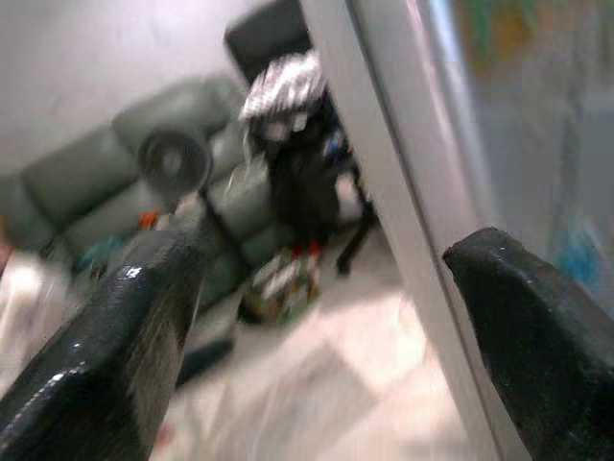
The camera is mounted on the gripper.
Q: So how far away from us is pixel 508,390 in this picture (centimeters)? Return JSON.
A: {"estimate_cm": 7.6}
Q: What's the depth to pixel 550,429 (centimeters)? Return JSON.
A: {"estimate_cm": 6.6}
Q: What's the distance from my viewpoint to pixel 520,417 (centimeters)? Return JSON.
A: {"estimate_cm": 7.2}
